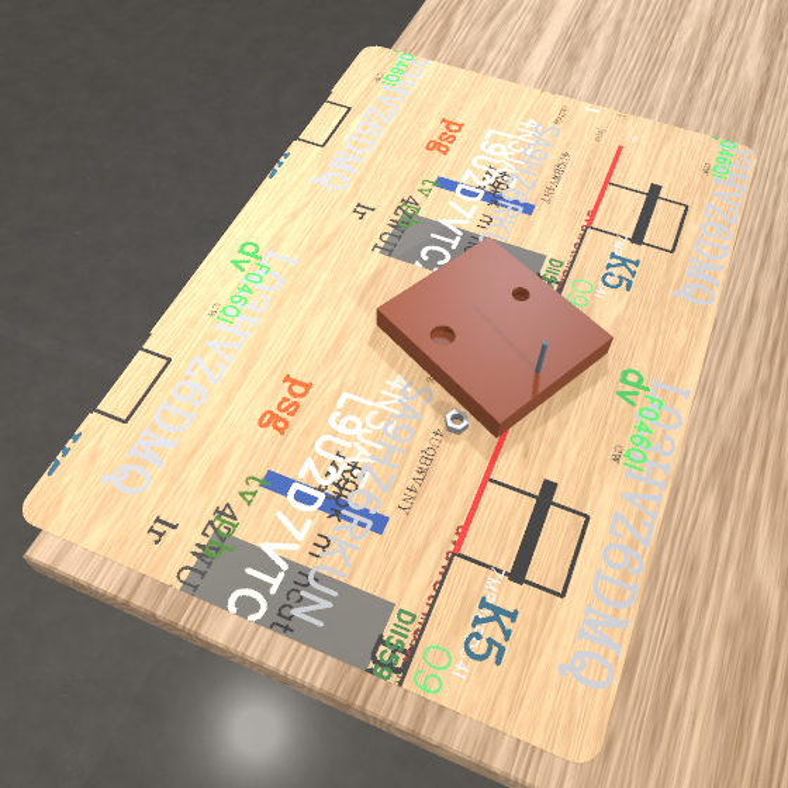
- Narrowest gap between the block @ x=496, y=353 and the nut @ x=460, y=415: 0.006 metres
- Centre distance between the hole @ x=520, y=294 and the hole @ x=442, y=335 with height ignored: 0.078 metres
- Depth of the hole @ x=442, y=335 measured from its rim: 0.007 metres
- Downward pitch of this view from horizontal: 56 degrees
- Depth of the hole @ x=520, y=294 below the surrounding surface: 0.009 metres
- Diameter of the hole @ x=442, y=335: 0.020 metres
